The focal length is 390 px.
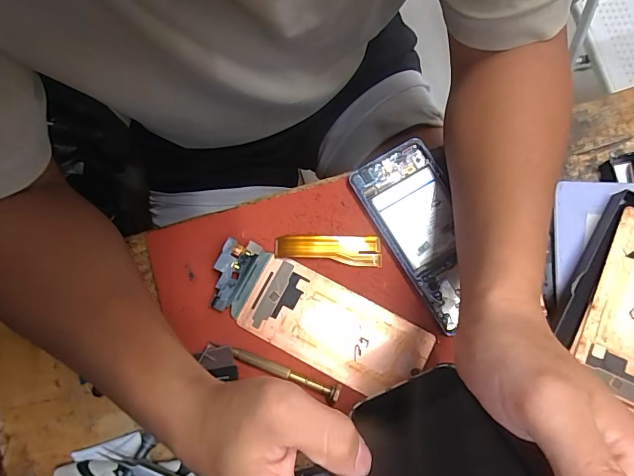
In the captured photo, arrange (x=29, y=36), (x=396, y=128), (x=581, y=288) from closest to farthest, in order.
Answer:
(x=29, y=36) → (x=581, y=288) → (x=396, y=128)

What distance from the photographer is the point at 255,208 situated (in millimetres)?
347

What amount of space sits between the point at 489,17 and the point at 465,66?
0.055 metres

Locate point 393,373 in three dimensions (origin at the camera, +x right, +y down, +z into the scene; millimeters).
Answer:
(63, 111, 323)

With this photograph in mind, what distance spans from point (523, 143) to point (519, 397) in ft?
0.582

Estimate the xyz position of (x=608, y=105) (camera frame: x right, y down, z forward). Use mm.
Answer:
(272, -123, 368)

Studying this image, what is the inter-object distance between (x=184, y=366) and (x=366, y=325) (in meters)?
0.151

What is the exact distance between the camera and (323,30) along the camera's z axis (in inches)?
13.07

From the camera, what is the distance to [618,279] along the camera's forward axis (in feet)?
1.025

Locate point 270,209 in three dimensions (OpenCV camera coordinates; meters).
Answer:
(-0.041, -0.025, 0.347)

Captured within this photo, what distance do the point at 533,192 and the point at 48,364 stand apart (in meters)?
0.391

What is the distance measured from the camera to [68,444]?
314 millimetres

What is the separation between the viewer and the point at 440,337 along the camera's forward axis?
0.325m

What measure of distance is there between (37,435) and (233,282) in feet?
0.643

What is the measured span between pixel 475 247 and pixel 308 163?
38.5cm

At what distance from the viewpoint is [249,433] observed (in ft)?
0.601

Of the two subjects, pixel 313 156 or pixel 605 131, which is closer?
pixel 605 131

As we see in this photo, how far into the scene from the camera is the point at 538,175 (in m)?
0.262

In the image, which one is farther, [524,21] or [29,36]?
[524,21]

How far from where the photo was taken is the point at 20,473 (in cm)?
31.0

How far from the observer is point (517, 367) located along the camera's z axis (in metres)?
0.170

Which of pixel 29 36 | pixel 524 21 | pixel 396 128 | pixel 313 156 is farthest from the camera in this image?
pixel 313 156

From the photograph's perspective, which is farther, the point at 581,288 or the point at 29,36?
the point at 581,288
